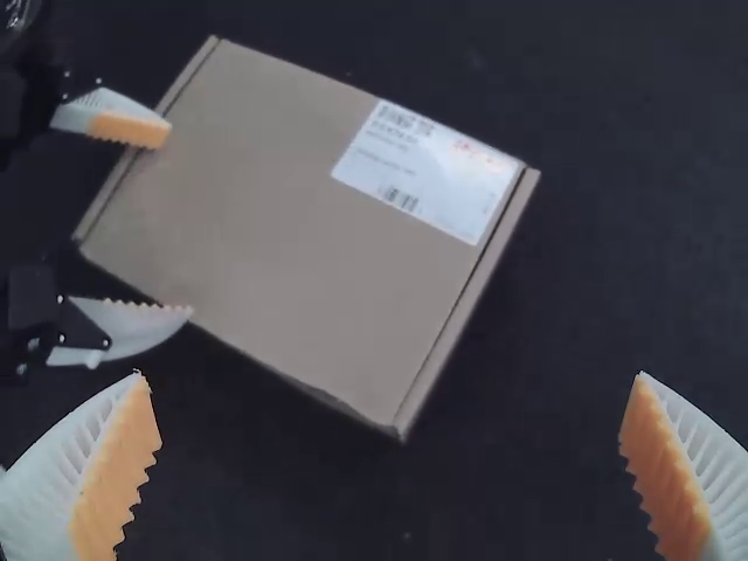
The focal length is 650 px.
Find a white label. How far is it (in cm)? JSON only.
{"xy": [427, 170], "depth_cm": 27.0}
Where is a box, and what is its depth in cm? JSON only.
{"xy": [331, 228], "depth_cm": 26.8}
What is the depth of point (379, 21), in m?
0.41
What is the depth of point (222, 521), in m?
0.32
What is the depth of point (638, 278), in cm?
35.0
